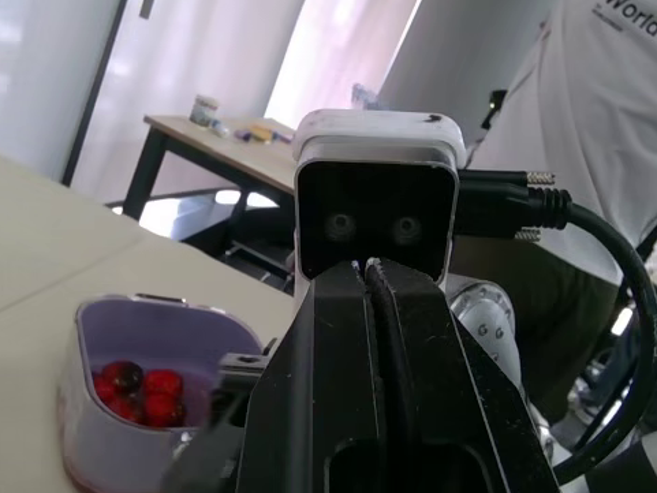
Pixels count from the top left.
direct distance the surface at (425, 187)–the surface at (11, 88) = 115.8 cm
direct distance the surface at (590, 466)–the surface at (73, 339) = 31.0 cm
direct distance the surface at (571, 4)–the surface at (336, 336) = 107.7 cm
the surface at (11, 88) depth value = 103.9 cm
the surface at (590, 466) camera depth = 15.6 cm
deeper of the surface at (425, 187) and the surface at (571, 4) = The surface at (571, 4)
nearer the camera, the surface at (73, 339) or the surface at (336, 336) = The surface at (336, 336)
camera-to-surface at (47, 475) distance = 32.7 cm
